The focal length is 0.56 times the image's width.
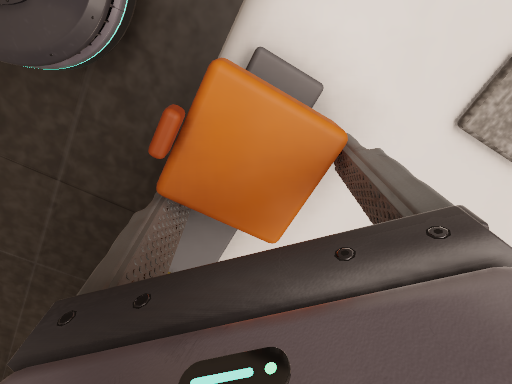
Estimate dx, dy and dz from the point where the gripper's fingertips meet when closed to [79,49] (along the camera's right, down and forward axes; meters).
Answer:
(-0.357, -0.277, 0.409)

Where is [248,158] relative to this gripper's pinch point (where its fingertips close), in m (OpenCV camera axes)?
(-0.004, -0.006, -0.039)

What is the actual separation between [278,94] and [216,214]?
70mm

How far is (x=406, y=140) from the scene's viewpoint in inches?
7.64

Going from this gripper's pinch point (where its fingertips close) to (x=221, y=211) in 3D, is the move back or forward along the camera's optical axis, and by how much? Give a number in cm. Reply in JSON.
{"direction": "back", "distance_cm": 2.6}

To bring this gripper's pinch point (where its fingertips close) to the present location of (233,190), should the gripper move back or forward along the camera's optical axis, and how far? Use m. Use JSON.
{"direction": "back", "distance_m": 0.031}

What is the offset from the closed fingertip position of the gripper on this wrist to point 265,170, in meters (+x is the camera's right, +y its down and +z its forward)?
(0.004, 0.000, -0.036)

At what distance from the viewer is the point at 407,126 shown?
0.623 feet

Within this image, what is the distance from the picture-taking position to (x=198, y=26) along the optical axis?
80.6 centimetres

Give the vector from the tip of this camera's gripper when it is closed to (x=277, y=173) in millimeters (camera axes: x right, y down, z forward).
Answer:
(11, 2, -35)

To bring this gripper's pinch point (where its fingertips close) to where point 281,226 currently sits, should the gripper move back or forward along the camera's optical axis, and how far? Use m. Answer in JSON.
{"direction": "back", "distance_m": 0.021}

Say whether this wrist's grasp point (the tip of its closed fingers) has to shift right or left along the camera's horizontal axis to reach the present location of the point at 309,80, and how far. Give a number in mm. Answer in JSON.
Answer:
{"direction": "right", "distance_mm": 29}

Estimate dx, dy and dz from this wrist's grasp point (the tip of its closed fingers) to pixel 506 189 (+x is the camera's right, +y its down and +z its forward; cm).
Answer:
(18.0, 0.9, 2.7)

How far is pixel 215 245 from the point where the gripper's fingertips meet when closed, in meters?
0.063

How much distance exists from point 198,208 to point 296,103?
0.074 m

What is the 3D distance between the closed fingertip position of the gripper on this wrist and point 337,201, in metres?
0.067

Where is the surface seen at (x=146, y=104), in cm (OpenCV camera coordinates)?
(-33.3, -26.6, 89.4)

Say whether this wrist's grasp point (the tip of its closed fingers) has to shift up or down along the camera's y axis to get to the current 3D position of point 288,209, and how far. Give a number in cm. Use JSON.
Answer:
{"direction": "down", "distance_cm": 2.1}

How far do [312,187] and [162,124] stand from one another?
80 mm

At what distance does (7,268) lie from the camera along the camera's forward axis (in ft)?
3.795
